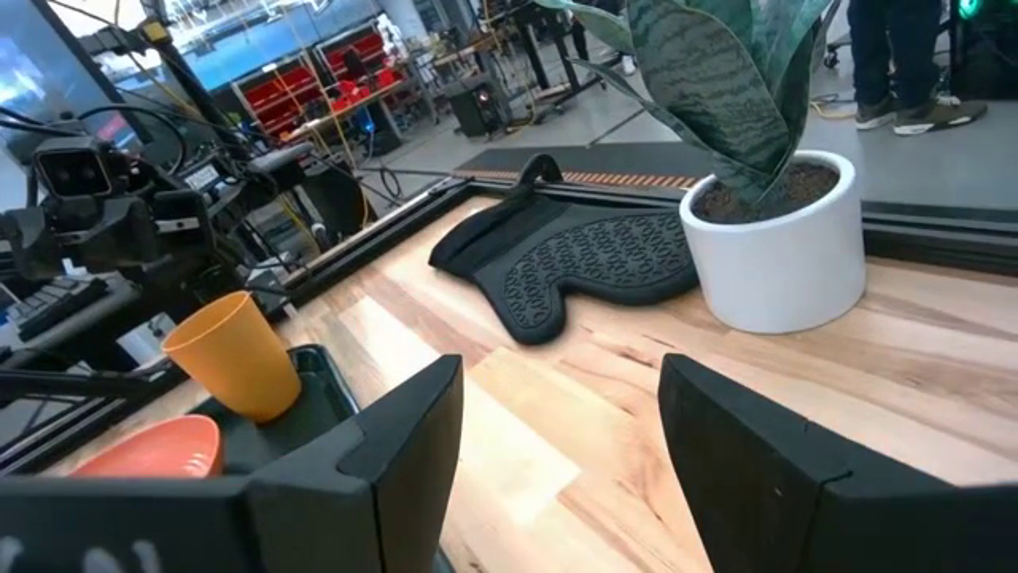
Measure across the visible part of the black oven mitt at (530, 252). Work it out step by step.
True size ≈ 19.9 cm
Edges: (462, 276), (655, 208)
Size in the image = sqrt((655 - 462)^2 + (276 - 208)^2) = 205 px
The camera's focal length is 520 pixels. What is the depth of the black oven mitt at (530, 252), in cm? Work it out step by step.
Distance = focal length * true size / size in the image = 520 * 19.9 / 205 = 50.5 cm
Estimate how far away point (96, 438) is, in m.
0.604
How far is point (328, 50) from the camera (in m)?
4.423
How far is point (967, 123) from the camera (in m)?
1.997
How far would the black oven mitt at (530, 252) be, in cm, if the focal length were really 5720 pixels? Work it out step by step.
Distance = focal length * true size / size in the image = 5720 * 19.9 / 205 = 555.3 cm
